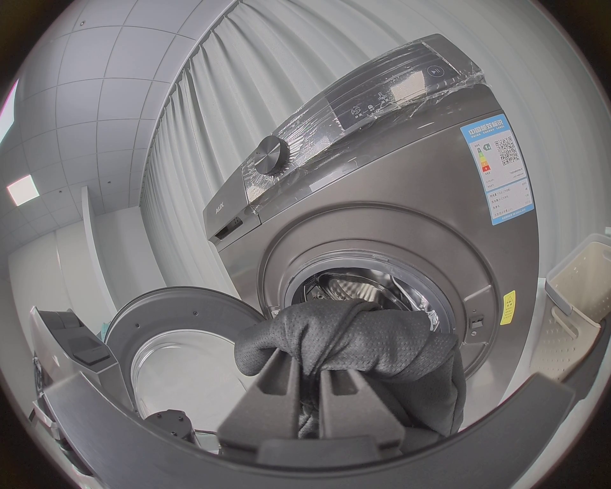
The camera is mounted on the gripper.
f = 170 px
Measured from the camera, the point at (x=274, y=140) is 20.8 cm away.
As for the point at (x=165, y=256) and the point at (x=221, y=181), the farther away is the point at (x=165, y=256).
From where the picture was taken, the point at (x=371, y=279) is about 51.3 cm away.
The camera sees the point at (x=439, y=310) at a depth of 17.8 cm.
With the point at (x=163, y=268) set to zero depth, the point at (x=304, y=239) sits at -237.1 cm.
